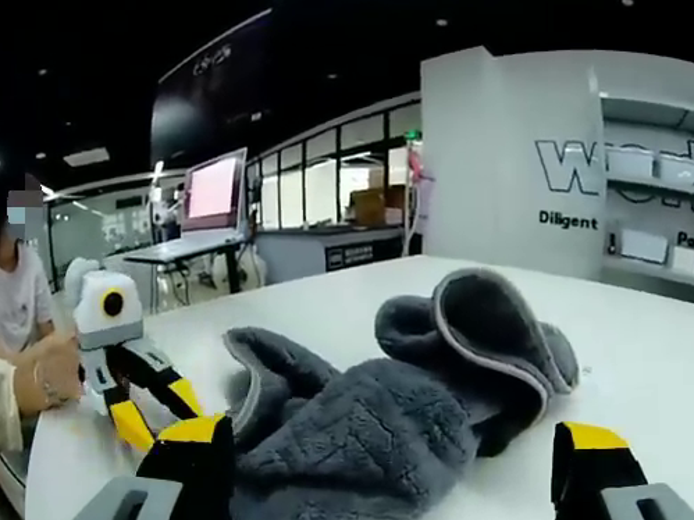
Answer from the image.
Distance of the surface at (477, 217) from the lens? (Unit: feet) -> About 8.0 feet from the camera.
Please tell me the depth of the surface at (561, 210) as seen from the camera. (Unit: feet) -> 6.3 feet from the camera.
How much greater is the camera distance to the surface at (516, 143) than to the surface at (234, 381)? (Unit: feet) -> That's about 5.8 feet.
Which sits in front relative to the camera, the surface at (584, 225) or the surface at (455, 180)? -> The surface at (584, 225) is closer.
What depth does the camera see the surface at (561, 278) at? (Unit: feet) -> Roughly 2.3 feet from the viewpoint.
